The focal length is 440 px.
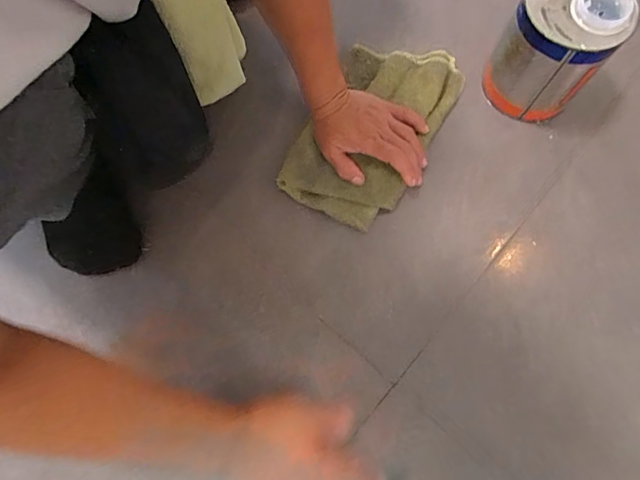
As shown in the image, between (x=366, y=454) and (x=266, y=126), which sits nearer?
(x=366, y=454)

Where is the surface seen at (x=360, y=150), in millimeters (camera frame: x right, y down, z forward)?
(41, -92, 450)

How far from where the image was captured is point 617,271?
0.436 metres

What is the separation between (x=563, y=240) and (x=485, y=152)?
120mm

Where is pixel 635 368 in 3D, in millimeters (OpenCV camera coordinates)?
(292, 117, 418)

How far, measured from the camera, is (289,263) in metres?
0.472

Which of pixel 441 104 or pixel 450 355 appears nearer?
pixel 450 355

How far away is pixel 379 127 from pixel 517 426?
31.3 cm

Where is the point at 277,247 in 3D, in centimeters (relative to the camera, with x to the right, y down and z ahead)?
(-4.6, 0.7, 47.8)

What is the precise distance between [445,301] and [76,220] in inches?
15.18

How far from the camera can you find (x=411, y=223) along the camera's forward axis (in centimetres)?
47.7

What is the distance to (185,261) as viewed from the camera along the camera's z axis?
46.8 centimetres

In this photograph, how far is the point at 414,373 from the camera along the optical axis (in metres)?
0.432

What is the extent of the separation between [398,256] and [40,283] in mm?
370

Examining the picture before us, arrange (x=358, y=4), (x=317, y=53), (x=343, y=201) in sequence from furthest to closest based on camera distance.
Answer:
(x=358, y=4) > (x=343, y=201) > (x=317, y=53)

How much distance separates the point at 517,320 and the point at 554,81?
0.235m

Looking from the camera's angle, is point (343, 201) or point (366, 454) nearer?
point (366, 454)

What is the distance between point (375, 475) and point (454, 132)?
1.156ft

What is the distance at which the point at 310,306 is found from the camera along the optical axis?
45.7cm

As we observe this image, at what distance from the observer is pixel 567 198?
0.456m

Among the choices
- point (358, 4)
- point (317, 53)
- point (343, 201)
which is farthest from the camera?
point (358, 4)

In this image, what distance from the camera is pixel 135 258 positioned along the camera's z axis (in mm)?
460

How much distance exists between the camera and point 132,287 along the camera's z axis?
45.3 centimetres
